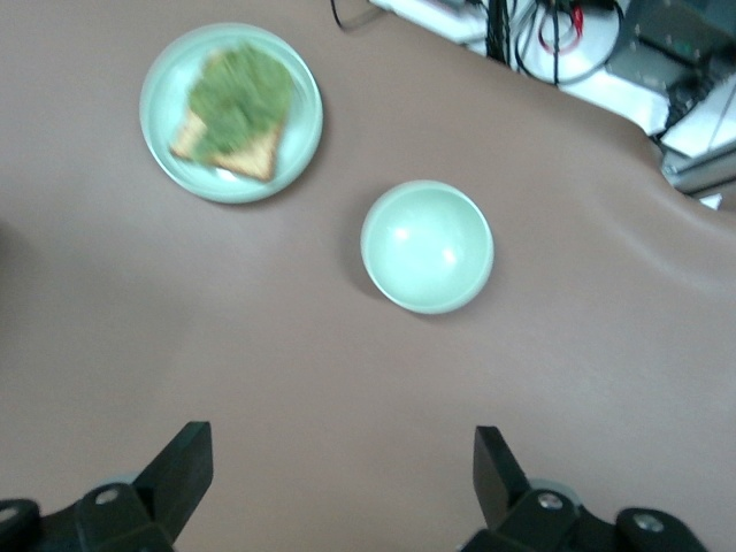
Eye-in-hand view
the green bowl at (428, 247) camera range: 20.1 inches.
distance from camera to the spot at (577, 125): 20.9 inches.
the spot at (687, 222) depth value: 20.8 inches.
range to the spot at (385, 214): 19.0 inches.
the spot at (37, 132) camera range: 20.1 inches.
